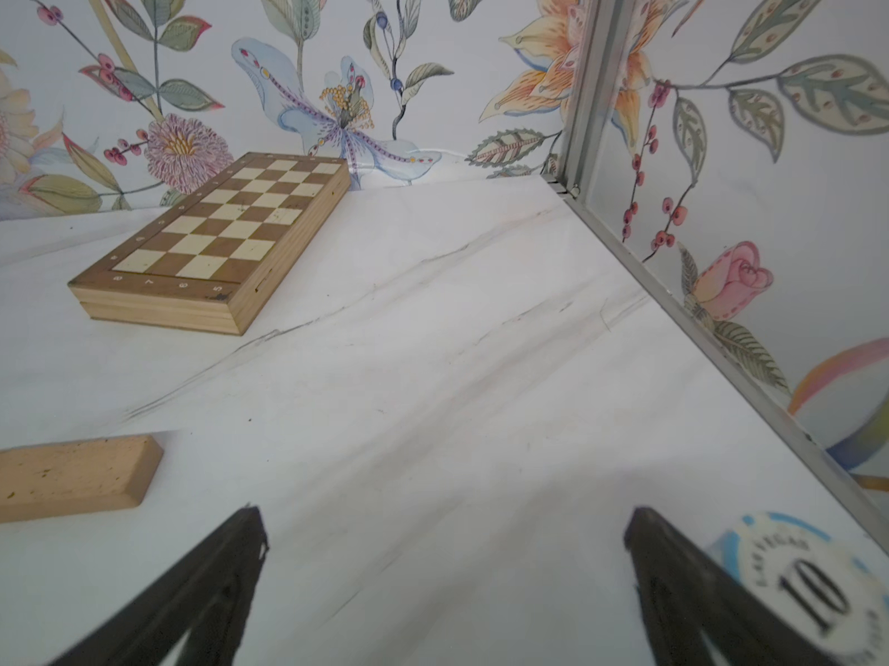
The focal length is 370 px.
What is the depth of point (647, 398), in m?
0.23
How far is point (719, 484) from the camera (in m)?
0.19
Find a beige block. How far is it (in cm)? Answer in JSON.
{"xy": [42, 480], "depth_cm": 17.5}
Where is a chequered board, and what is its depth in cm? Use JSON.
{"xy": [221, 242], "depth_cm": 29.2}
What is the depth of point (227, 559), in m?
0.08
